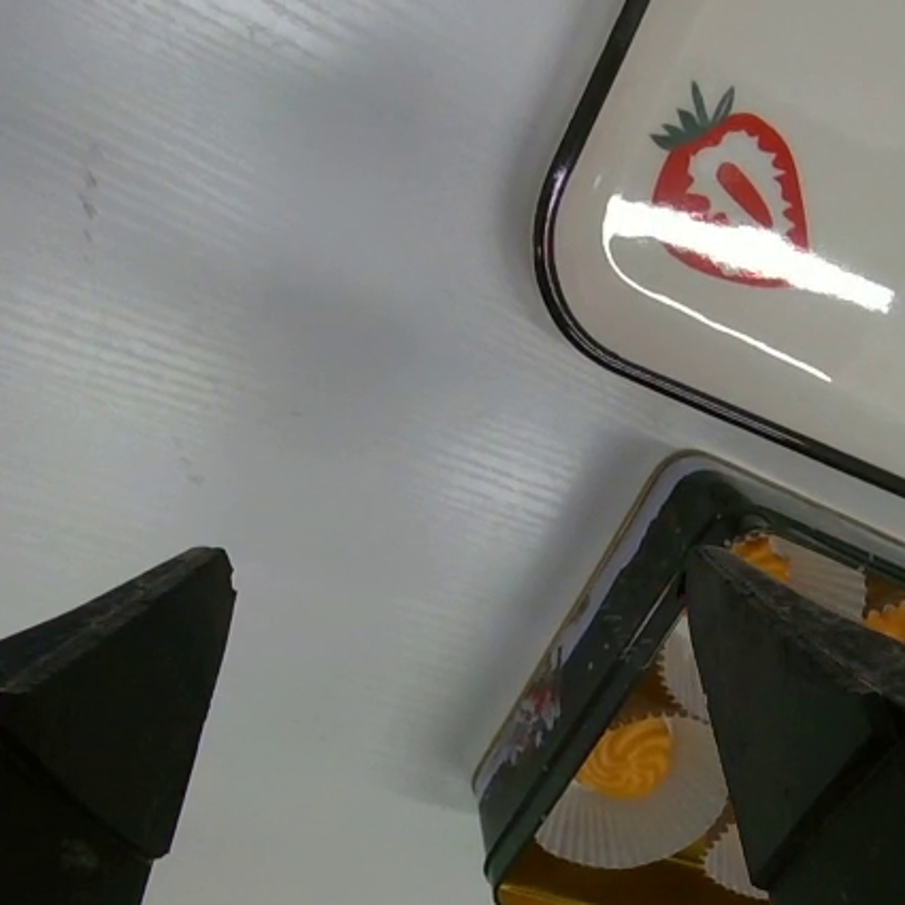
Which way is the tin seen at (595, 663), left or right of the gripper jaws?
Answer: For the tin seen at (595, 663), it's right.
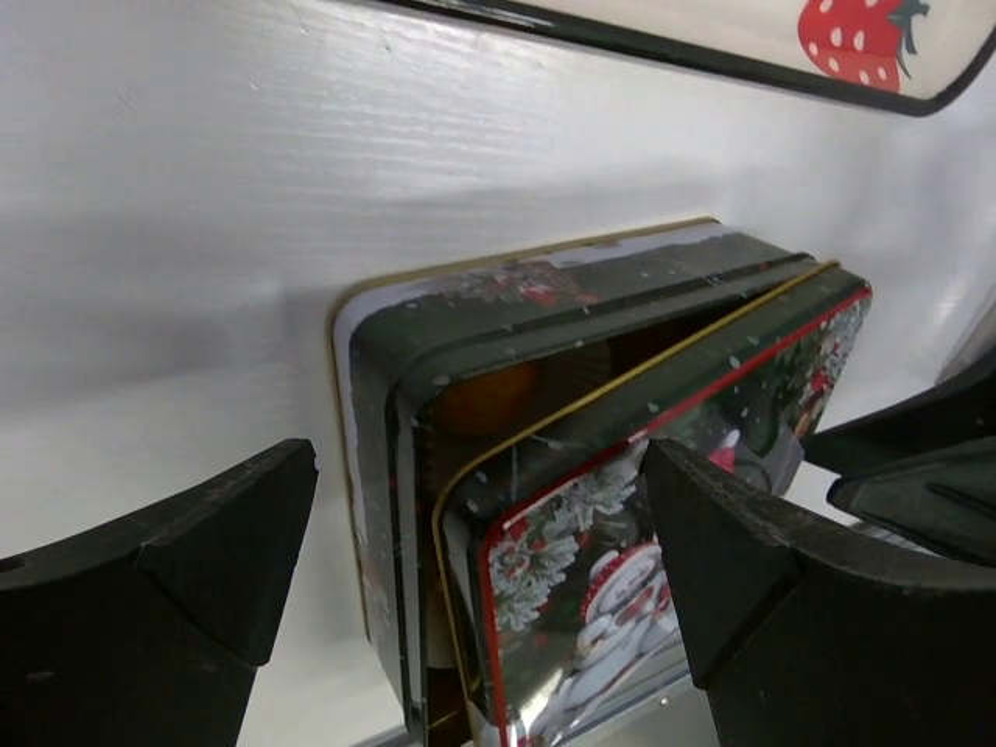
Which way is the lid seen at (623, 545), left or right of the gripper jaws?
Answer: For the lid seen at (623, 545), it's right.
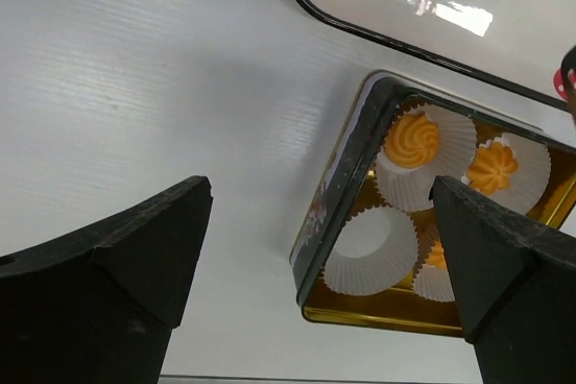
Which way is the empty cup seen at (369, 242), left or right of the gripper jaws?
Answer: For the empty cup seen at (369, 242), it's right.
